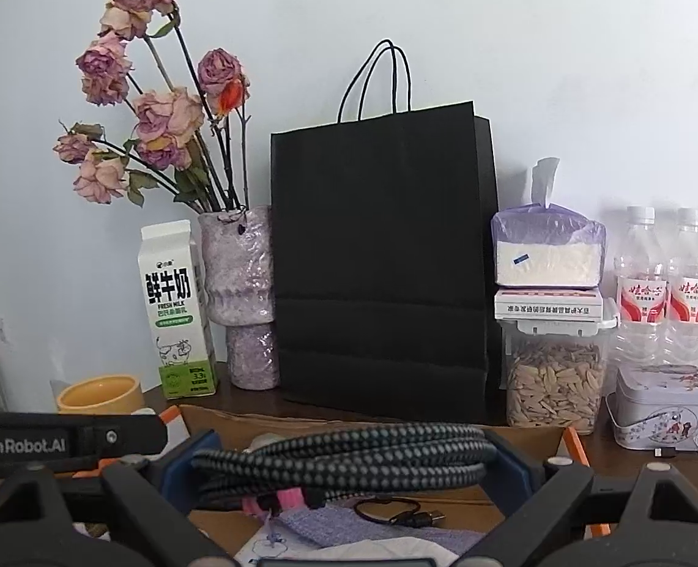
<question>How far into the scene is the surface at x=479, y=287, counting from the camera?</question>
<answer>0.419 m.</answer>
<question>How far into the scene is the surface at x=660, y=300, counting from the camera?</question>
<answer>0.397 m.</answer>
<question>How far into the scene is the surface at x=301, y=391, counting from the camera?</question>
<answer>0.546 m.</answer>
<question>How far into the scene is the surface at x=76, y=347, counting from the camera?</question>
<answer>1.014 m.</answer>
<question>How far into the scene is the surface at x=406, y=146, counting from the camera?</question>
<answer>0.445 m.</answer>
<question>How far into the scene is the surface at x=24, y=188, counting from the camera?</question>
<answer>1.031 m.</answer>
